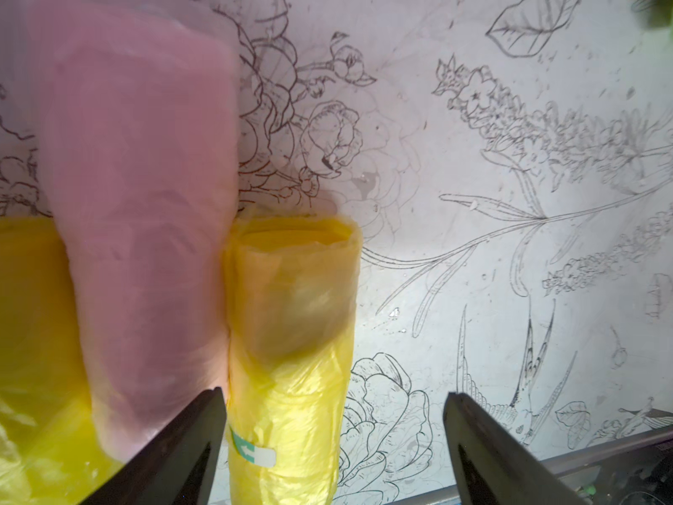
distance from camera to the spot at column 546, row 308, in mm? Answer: Approx. 208 mm.
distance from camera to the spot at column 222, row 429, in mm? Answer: Approx. 96 mm.
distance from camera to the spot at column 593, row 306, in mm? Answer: Approx. 222 mm.
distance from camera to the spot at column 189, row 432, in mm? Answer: Approx. 75 mm.
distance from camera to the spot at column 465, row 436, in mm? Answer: Approx. 84 mm.
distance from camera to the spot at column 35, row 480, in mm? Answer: Approx. 93 mm.
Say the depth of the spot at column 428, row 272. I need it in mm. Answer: Approx. 169 mm.
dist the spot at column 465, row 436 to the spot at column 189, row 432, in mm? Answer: Approx. 77 mm.
